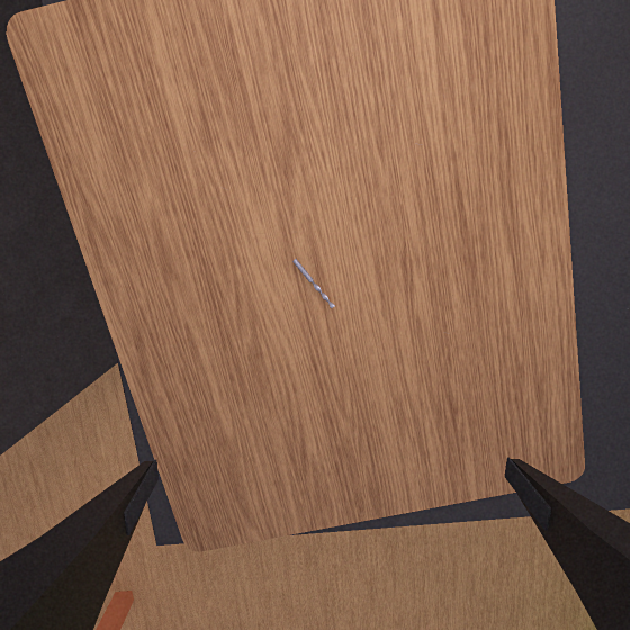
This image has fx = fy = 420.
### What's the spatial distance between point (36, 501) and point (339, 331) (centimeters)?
144.7 centimeters.

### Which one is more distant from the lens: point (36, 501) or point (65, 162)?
Point (36, 501).

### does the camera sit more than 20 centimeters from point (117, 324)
Yes.

